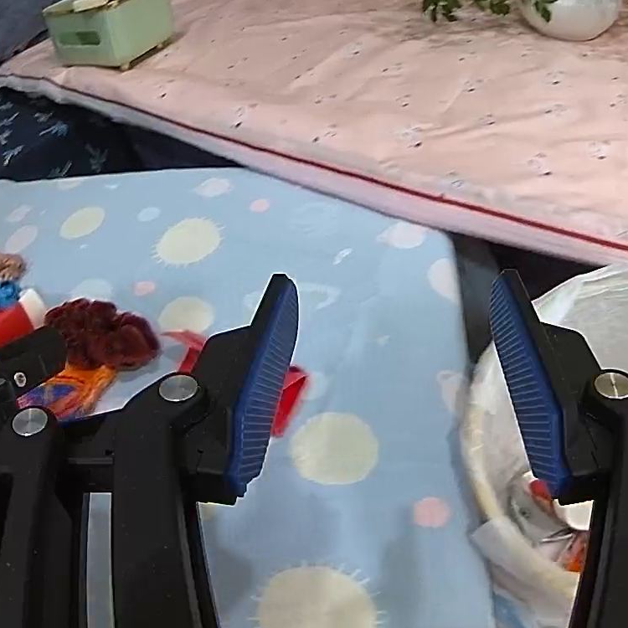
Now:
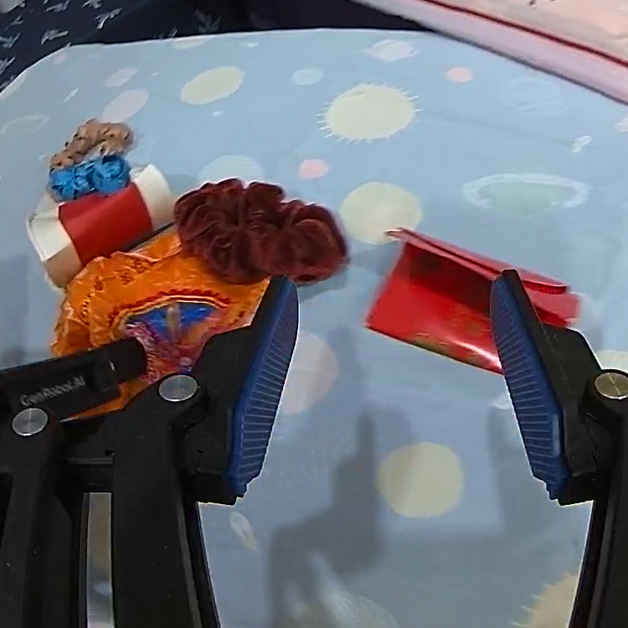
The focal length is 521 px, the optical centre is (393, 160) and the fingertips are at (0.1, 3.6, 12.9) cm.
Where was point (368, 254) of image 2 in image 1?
[174, 348]
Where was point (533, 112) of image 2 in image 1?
[312, 233]
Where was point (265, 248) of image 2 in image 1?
[97, 345]
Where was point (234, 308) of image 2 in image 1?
[87, 386]
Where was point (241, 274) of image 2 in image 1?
[85, 363]
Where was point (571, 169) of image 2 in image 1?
[329, 277]
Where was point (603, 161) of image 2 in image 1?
[355, 268]
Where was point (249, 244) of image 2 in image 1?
[88, 343]
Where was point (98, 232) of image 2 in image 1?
out of view
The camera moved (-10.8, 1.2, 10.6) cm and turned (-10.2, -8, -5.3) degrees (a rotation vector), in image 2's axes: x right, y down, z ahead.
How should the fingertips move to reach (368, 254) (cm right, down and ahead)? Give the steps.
Same point in image 1: (174, 348)
Lens distortion: too large to triangulate
Depth by eye ≈ 27.2 cm
Right of the camera = (x - centre x) · depth / focal length = (368 - 393) · 27.2 / 521 = -1.3 cm
Down from the camera = (y - centre y) · depth / focal length = (254 - 160) · 27.2 / 521 = 4.9 cm
From the fingertips = (right, down, depth) - fingertips = (-1.3, 4.9, 27.2) - (0.1, 3.6, 12.9) = (-1.4, 1.3, 14.3) cm
Would closing now pinch that exact spot? no
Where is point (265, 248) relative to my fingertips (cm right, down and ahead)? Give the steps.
Same point in image 1: (97, 345)
Lens distortion: too large to triangulate
Depth by eye ≈ 23.6 cm
Right of the camera ≈ -6.0 cm
Down from the camera ≈ 4.1 cm
From the fingertips = (right, down, depth) - fingertips = (-6.0, 4.1, 23.6) - (0.1, 3.6, 12.9) = (-6.1, 0.5, 10.7) cm
Would closing now pinch that exact spot? no
